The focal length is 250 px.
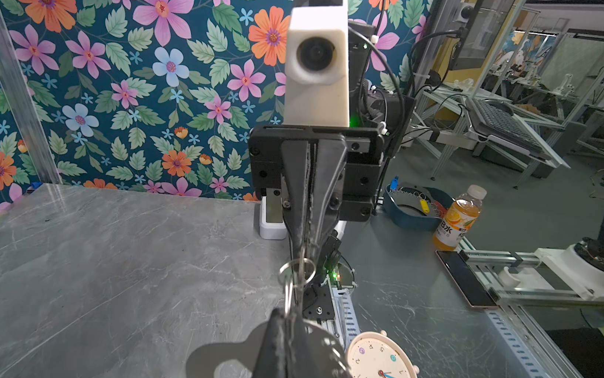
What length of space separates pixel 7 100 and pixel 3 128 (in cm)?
6.5

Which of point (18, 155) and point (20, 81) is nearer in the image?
point (20, 81)

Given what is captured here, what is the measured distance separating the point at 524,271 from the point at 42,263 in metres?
1.229

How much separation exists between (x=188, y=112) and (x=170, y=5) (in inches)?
9.27

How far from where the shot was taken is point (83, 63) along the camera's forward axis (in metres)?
0.576

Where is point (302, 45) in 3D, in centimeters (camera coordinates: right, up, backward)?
(0.0, 7.3, -13.3)

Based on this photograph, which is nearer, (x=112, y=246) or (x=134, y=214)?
(x=112, y=246)

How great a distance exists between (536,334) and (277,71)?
0.855 meters

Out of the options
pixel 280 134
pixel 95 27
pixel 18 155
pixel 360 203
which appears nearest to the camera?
pixel 280 134

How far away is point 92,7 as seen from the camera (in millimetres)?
519

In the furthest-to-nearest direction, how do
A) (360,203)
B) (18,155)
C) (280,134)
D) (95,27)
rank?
(18,155)
(95,27)
(360,203)
(280,134)

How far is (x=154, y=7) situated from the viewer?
0.533 m

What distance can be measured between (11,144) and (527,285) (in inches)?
56.11

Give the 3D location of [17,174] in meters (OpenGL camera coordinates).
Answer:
(-0.759, 0.037, -0.613)

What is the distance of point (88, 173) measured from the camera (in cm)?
73.3

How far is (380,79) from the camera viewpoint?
26.97 inches

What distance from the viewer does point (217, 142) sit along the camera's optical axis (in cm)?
73.4

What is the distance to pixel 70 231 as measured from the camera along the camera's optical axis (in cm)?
56.5

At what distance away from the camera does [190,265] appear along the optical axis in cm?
56.6

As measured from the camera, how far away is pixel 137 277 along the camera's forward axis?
51.6 cm

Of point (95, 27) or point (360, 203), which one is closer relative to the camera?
point (360, 203)

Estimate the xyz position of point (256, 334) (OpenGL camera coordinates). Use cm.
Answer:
(-8.9, -26.2, -48.4)

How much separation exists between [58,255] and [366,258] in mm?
729
